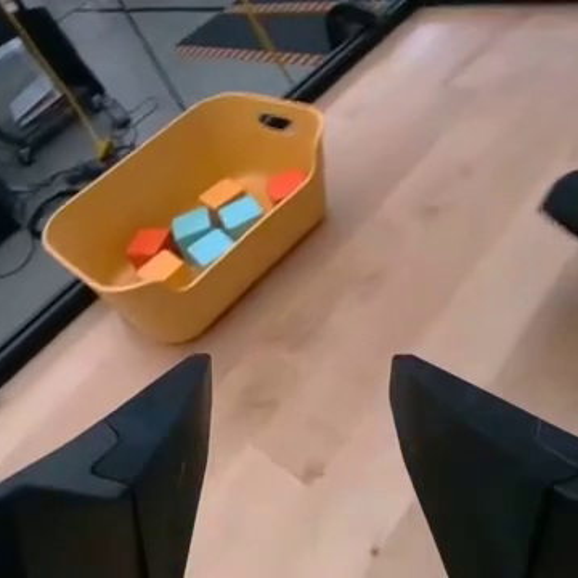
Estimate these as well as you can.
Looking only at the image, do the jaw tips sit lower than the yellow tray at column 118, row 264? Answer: yes
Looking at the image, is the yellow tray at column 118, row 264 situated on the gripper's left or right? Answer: left
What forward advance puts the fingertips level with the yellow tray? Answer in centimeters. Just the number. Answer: 32.6
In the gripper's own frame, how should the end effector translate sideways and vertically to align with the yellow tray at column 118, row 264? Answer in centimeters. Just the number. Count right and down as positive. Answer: (-12.3, 7.0)
